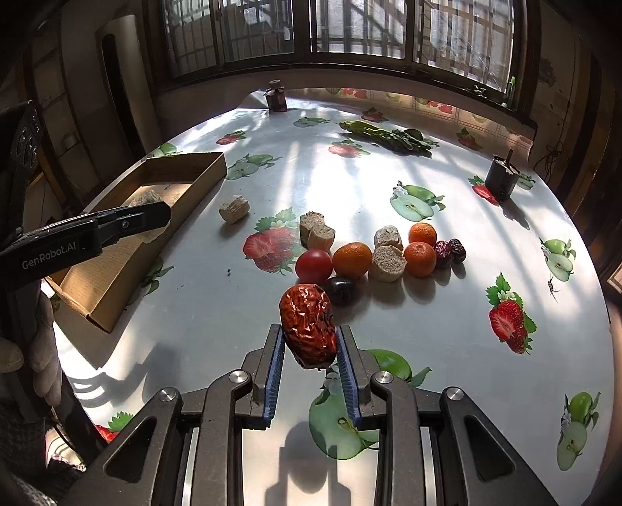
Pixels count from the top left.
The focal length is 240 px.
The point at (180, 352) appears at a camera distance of 17.5 cm.
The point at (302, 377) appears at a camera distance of 16.3 cm.
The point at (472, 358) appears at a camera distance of 15.9 cm.
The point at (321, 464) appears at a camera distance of 12.2 cm.
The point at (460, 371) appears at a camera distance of 15.4 cm.
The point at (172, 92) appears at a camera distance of 129.0 cm.
